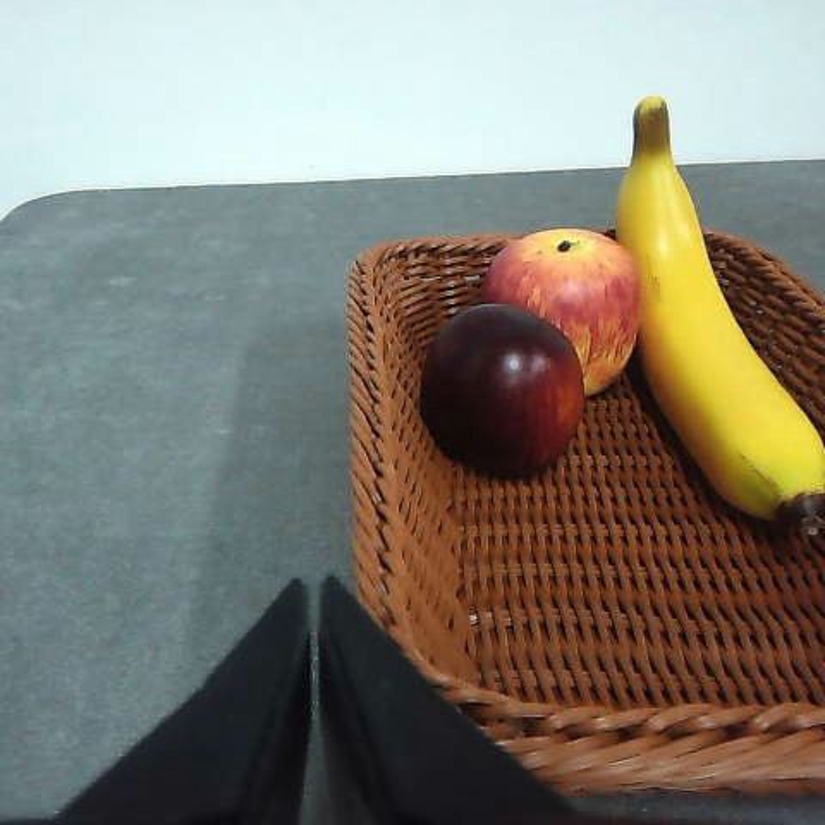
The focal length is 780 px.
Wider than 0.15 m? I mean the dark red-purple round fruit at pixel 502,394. no
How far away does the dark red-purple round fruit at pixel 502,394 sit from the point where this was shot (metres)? The distance from the camera to the dark red-purple round fruit at pixel 502,394 is 0.290 m.
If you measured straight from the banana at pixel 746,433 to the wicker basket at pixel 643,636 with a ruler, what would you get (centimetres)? Straight-line distance, the banana at pixel 746,433 to the wicker basket at pixel 643,636: 8.6 cm.
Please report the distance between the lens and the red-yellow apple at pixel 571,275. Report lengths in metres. The z-distance from the camera to the red-yellow apple at pixel 571,275 is 0.327 m.
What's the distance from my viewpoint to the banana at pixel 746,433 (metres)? Relative to the camera, the banana at pixel 746,433 sits at a depth of 0.279 m.
